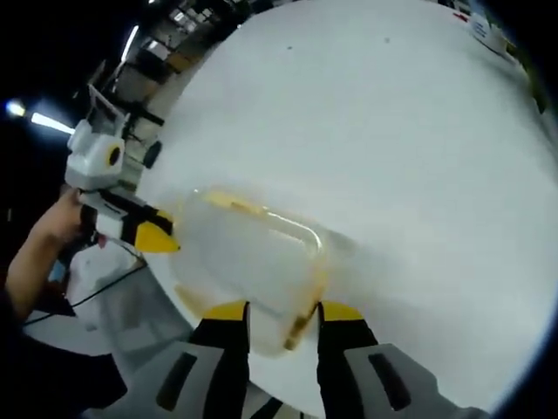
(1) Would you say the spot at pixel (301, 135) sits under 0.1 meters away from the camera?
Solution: No
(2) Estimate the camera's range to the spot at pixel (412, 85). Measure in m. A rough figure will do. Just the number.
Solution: 0.15
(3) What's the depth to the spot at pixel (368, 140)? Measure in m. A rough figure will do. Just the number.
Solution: 0.18
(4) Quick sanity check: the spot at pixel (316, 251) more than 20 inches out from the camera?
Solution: No
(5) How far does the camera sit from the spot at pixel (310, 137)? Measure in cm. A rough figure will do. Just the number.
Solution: 21
